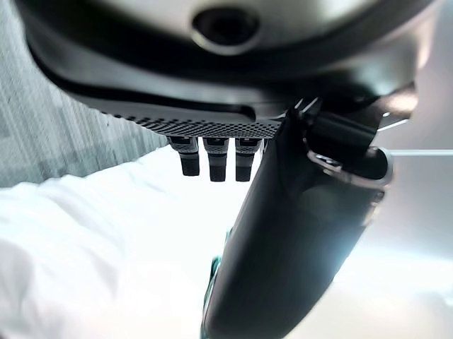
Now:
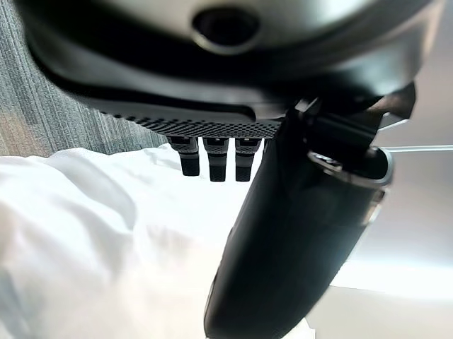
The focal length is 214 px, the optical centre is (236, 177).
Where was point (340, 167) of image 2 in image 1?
on the gripper
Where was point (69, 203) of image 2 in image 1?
[71, 234]
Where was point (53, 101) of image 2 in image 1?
[25, 113]
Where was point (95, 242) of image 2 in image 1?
[95, 265]
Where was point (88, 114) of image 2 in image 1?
[61, 123]
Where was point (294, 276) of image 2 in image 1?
on the gripper
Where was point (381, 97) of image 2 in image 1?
on the gripper
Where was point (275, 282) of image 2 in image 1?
on the gripper
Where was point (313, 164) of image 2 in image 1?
on the gripper
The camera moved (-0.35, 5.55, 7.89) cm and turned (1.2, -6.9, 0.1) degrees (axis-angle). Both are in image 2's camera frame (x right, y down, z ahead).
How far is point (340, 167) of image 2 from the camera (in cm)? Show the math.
Same point in image 1: it moves with the camera, so can't triangulate
Depth: about 5.5 cm
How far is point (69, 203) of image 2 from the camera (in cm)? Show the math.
Same point in image 1: (71, 234)
Lens distortion: small
Corrected for the turn = (71, 234) rotated by (-1.2, 6.9, -0.1) degrees = (108, 234)
Parallax in x = 108 - 69 = 39 px
Pixels from centre = 108 - 236 = -128 px
Depth = (focal length * move right - pixels from centre * move ahead) / parallax = (214 * (-0.35) - (-128) * 7.89) / 39 = (-74.9 - (-1009.92)) / 39 = 935.02 / 39 = 24.0 cm
